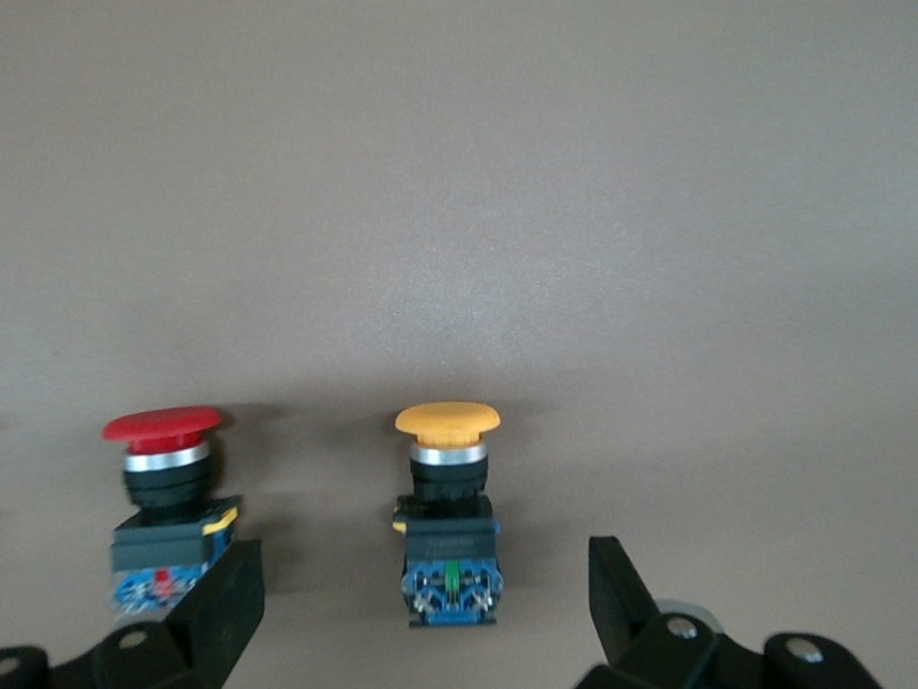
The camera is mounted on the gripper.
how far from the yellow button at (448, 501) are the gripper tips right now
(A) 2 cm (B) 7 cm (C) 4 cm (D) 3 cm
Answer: (C)
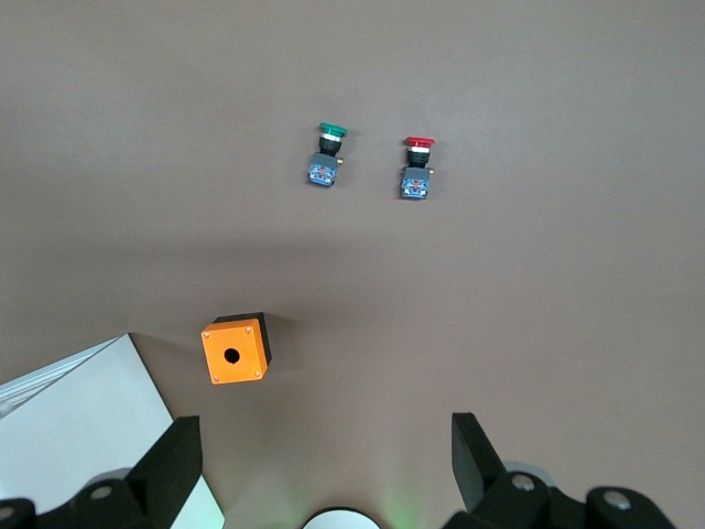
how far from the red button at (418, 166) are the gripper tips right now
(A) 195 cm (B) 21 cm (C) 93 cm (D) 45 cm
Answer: (D)
